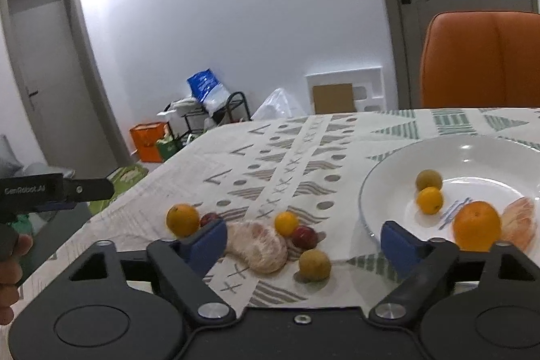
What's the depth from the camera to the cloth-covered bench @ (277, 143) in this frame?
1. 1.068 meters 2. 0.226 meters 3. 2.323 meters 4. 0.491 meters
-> 4. 0.491 meters
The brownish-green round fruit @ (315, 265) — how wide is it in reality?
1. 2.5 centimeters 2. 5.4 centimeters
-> 1. 2.5 centimeters
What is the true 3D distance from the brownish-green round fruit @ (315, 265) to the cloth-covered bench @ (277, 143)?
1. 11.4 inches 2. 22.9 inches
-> 1. 11.4 inches
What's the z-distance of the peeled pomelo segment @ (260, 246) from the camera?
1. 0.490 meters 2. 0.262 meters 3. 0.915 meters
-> 2. 0.262 meters
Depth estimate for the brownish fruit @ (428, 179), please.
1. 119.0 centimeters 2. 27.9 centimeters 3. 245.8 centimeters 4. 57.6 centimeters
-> 2. 27.9 centimeters
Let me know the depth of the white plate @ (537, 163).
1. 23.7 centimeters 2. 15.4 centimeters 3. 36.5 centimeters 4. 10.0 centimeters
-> 1. 23.7 centimeters
